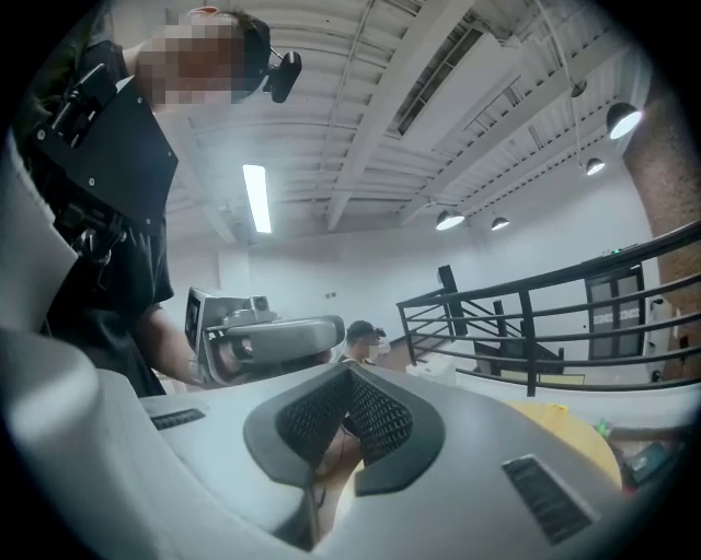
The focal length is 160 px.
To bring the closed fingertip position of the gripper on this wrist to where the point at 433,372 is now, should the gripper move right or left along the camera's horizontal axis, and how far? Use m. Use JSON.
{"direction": "right", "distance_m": 1.013}

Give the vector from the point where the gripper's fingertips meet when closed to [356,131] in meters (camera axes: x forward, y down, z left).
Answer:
(2.118, -2.570, -0.119)

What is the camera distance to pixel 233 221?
3.454 meters

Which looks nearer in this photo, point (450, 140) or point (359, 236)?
point (450, 140)

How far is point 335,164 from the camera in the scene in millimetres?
2926

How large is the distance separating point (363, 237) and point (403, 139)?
3.204 meters

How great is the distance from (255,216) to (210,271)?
243.3 centimetres

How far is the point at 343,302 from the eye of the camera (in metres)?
4.655

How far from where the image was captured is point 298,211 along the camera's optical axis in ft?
13.715

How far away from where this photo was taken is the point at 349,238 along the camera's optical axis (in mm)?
4991

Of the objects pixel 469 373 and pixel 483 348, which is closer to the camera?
pixel 469 373

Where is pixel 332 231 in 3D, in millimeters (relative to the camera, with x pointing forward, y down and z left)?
(4848, -1510, 525)

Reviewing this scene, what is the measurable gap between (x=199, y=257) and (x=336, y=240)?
3.897 meters

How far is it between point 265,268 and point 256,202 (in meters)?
2.245

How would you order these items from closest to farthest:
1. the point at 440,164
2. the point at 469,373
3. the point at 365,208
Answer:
1. the point at 469,373
2. the point at 440,164
3. the point at 365,208

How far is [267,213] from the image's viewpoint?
8.383 feet

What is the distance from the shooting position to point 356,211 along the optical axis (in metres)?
4.996

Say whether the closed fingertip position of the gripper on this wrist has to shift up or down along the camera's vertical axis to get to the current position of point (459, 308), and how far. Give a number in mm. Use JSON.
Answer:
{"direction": "down", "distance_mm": 592}

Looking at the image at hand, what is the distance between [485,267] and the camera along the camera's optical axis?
7236 mm

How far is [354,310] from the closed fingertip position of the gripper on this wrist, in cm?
467.8

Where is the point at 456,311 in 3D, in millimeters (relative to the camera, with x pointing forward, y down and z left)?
(3437, 692, -2466)

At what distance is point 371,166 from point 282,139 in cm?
196.5

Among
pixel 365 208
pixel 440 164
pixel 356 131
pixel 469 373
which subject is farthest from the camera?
pixel 365 208

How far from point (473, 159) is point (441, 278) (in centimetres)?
294.4

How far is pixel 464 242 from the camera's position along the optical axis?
22.371ft

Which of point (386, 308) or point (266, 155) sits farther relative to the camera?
point (386, 308)

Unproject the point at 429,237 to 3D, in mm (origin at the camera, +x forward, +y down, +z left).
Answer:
(6066, -1724, -3158)
